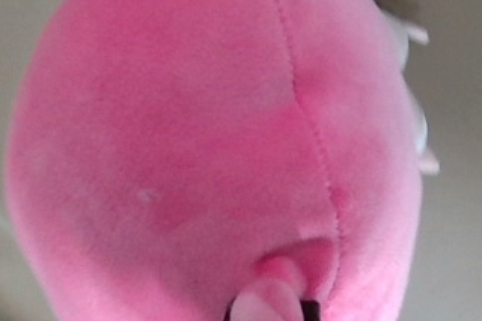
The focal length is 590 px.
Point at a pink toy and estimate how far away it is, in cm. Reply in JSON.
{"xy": [216, 127], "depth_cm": 18.1}
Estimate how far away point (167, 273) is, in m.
0.17
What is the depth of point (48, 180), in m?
0.18
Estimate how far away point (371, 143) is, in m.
0.19
